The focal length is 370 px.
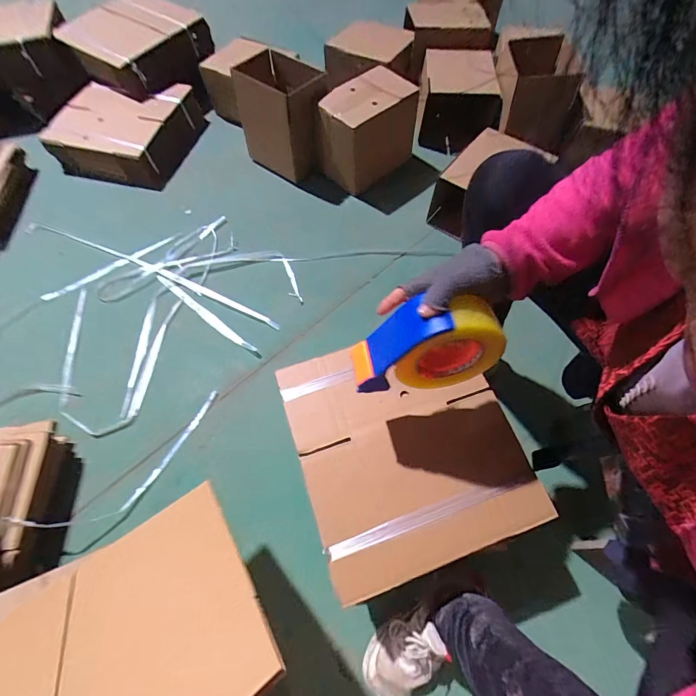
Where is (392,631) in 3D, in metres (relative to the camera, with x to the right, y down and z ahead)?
(0.068, 0.430, 0.560)

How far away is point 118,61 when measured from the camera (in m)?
1.086

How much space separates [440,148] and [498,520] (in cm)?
109.6

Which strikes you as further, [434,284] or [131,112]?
[131,112]

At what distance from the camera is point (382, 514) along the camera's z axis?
509 mm

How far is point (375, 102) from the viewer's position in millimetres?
929

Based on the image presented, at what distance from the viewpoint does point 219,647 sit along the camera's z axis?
1.510ft

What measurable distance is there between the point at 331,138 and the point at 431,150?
335mm

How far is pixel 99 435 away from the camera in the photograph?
0.755 m

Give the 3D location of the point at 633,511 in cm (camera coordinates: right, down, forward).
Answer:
(39.0, 22.3, 50.3)

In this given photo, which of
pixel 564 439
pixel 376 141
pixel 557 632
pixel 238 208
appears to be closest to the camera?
pixel 557 632

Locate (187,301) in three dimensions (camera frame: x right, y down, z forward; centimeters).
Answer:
(-39.3, -11.5, 90.4)

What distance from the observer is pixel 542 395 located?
73.6cm

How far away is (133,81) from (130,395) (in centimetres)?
97.0

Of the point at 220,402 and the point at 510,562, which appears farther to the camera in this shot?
the point at 220,402

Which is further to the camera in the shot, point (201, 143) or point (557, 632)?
point (201, 143)

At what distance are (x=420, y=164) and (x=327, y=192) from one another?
35.2cm

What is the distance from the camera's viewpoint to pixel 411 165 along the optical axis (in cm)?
116.1

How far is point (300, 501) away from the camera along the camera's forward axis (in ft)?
2.397

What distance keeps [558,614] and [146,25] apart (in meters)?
1.898

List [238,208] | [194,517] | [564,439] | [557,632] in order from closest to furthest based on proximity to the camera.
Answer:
[194,517] < [557,632] < [564,439] < [238,208]

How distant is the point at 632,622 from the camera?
606 mm

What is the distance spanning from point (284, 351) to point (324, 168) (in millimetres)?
703
